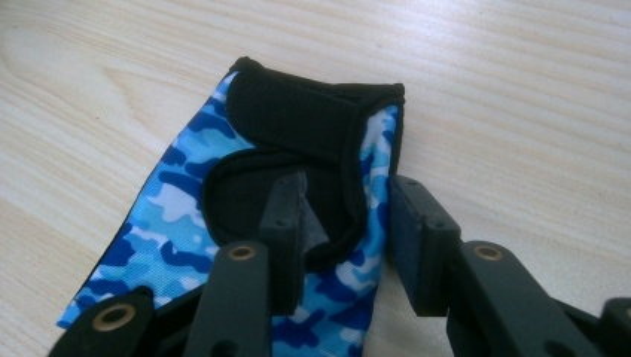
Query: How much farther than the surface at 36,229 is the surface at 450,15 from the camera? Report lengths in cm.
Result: ~2.6 cm
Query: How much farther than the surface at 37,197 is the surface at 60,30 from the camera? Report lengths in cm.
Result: ~3.5 cm
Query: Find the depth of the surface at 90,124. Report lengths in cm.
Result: ~14.0 cm
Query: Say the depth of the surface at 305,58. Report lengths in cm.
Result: ~14.4 cm
